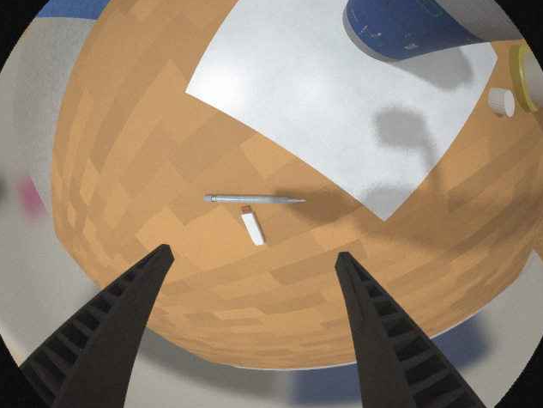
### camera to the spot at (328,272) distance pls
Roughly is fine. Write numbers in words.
Twenty-two centimetres

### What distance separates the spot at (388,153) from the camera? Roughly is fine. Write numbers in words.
Thirteen centimetres

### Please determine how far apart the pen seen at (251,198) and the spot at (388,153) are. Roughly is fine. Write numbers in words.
Thirteen centimetres

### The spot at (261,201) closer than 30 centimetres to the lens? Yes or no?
Yes

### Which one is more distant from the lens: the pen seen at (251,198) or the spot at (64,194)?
The spot at (64,194)

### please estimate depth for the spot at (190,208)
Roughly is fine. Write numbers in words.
Nineteen centimetres

